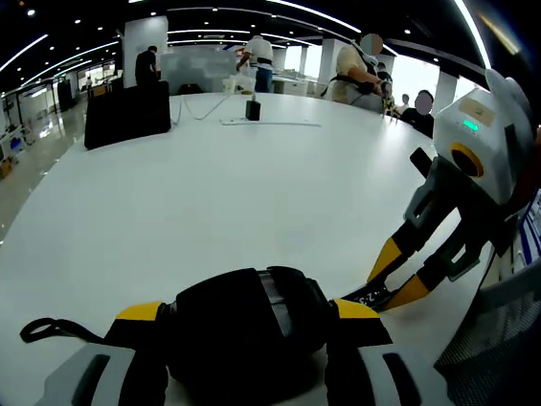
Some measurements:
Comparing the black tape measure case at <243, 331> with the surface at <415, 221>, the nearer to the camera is the black tape measure case at <243, 331>.
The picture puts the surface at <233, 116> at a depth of 21.5 inches.
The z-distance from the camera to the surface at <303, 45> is 204.9 inches.
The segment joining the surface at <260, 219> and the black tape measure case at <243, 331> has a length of 6.5 inches.
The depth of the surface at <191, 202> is 9.2 inches.
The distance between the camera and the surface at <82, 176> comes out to 9.7 inches.
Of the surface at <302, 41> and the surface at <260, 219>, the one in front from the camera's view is the surface at <260, 219>.
